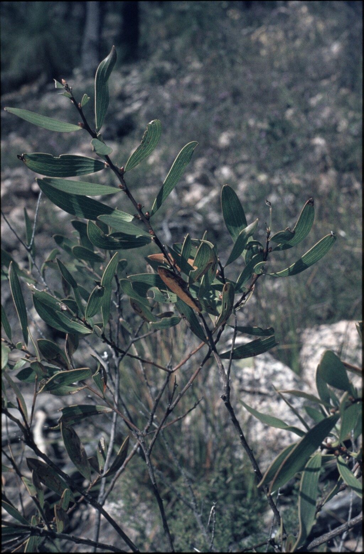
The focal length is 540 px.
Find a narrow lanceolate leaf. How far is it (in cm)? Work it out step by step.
Location: (102, 88)
Endpoints: (97, 131), (113, 46)
Apparent span = sqrt((113 - 97)^2 + (131 - 46)^2) = 86 px
Actual span: about 6.9 cm
Depth = focal length * actual span / apparent span = 540 * 6.9 / 86 = 43.3 cm
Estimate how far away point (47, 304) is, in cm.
46.8
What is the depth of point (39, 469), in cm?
49.0
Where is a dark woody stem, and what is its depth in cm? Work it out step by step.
Location: (120, 181)
Endpoints: (62, 80), (177, 272)
Apparent span = sqrt((177 - 62)^2 + (272 - 80)^2) = 224 px
Actual span: about 18.3 cm
Depth = focal length * actual span / apparent span = 540 * 18.3 / 224 = 44.1 cm
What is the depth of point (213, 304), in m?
0.493
